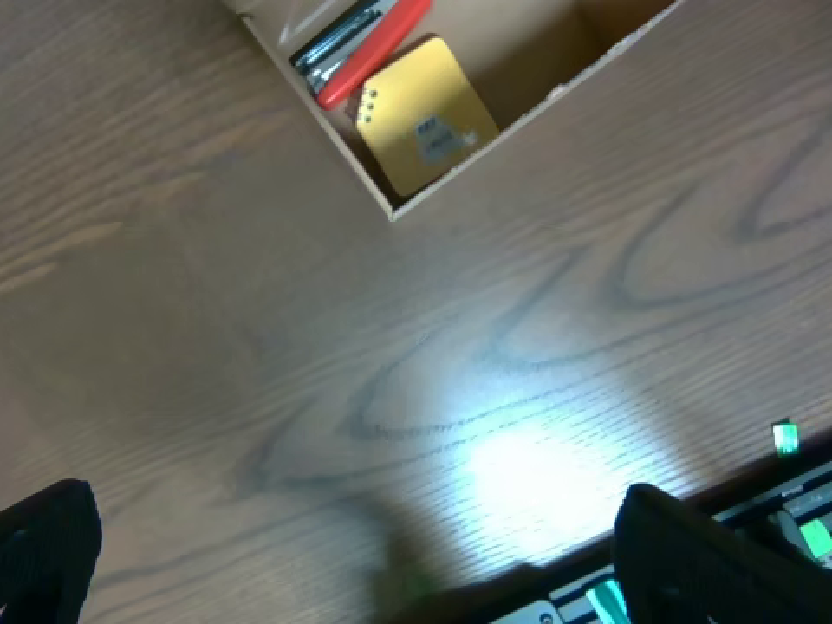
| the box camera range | 38 cm |
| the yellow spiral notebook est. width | 8 cm |
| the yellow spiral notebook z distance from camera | 38 cm |
